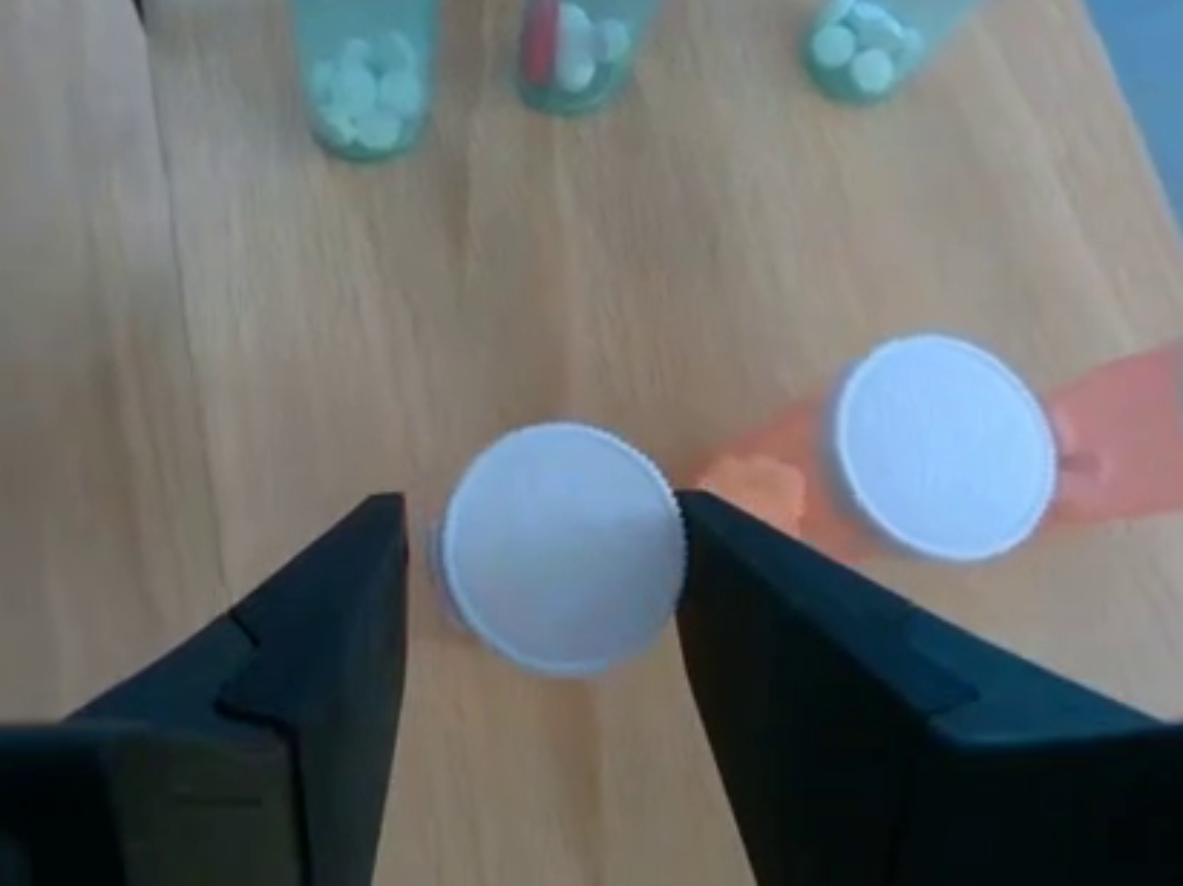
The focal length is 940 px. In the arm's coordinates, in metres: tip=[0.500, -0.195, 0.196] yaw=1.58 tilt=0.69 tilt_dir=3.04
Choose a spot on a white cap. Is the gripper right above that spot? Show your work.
White cap: pixel (565, 550)
Where the gripper would land: (554, 527)
Error right in the image ~ 0.000 m
Error up in the image ~ -0.004 m
Image right, in the arm's axes = (cos(yaw), sin(yaw)) = (cos(1.58), sin(1.58)) = (-0.009, 1.000)
Image up, in the arm's axes = (-sin(yaw), cos(yaw)) = (-1.000, -0.009)
Move = error right * image right + error up * image up = 0.000 * (-0.009, 1.000) + (-0.004) * (-1.000, -0.009) = (0.004, 0.000) m
New position = tip + move = (0.500, -0.195) + (0.004, 0.000) = (0.504, -0.195) m
Length of the move = sqrt(0.004**2 + 0.000**2) = 0.004 m
Lined up (within 0.02 m)? 0.004 < 0.02, so yes
